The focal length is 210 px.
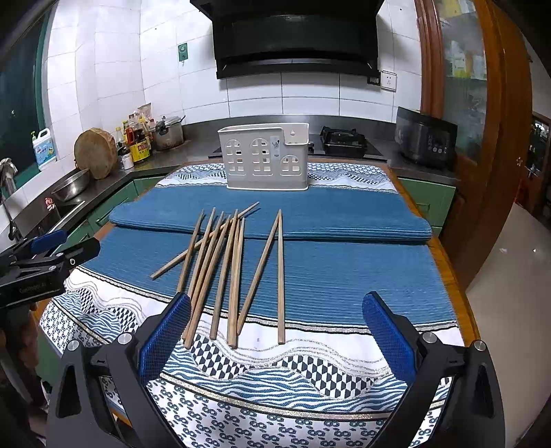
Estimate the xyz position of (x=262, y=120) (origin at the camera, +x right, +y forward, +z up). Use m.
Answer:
(-0.068, 1.107, 0.665)

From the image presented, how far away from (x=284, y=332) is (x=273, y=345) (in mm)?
20

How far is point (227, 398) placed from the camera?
15.2 cm

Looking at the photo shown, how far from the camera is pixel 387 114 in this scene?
3.171 ft

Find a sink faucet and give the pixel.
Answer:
[8, 176]

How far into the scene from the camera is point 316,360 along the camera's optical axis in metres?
0.183

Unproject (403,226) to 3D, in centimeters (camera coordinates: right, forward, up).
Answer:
(21.7, 31.1, 1.4)

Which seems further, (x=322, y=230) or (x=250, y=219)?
(x=250, y=219)

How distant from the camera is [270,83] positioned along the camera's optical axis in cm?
98.4

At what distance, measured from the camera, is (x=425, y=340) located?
0.060 meters

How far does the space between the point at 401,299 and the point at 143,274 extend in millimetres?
378

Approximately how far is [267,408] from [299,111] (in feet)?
4.180

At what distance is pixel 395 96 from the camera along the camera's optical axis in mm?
884

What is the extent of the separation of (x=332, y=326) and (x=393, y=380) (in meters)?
0.095

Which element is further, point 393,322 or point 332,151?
point 332,151

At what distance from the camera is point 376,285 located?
0.252 metres

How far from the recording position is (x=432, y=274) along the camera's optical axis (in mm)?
249

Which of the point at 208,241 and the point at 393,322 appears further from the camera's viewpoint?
the point at 208,241
